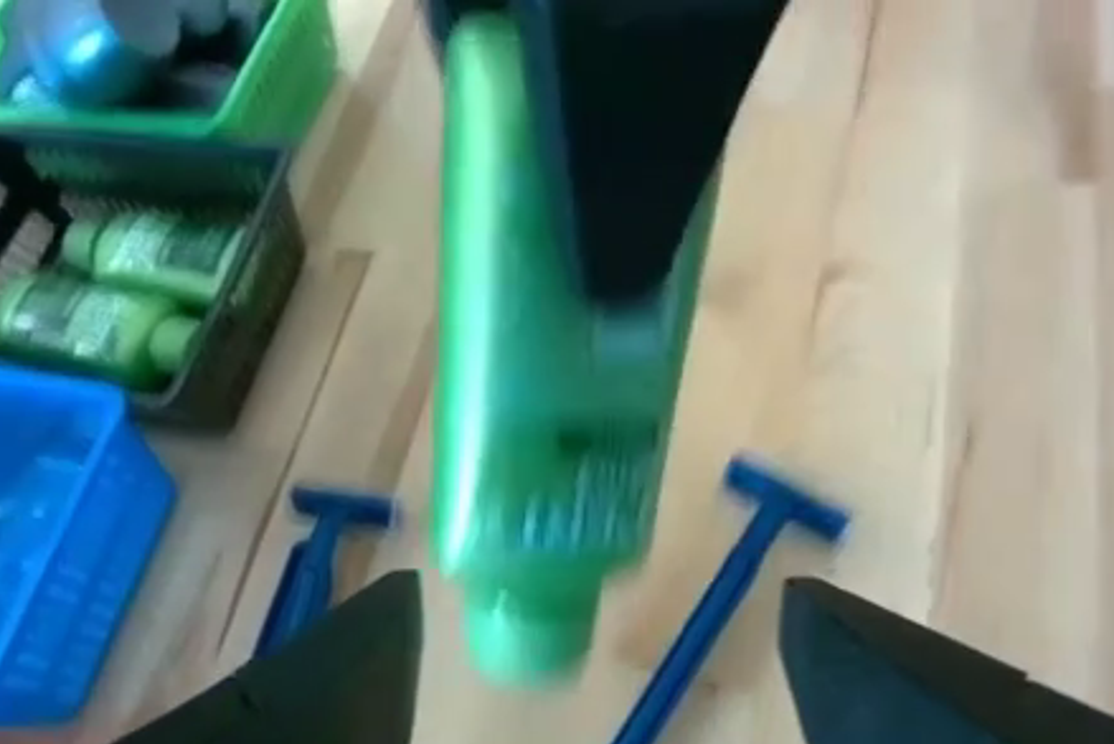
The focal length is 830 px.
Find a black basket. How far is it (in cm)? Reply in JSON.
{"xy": [26, 181], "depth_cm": 35.5}
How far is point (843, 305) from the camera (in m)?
0.298
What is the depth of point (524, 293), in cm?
10.5
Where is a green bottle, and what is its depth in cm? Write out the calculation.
Pixel: (562, 366)
Edge pixels: (442, 347), (683, 354)
Apparent size = √((683 − 442)² + (354 − 347)²) = 241 px
Physical size ≈ 3.3 cm
Distance from the camera = focal length × physical size ÷ apparent size = 830 × 3.3 ÷ 241 = 11.4 cm
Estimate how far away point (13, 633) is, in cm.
23.1
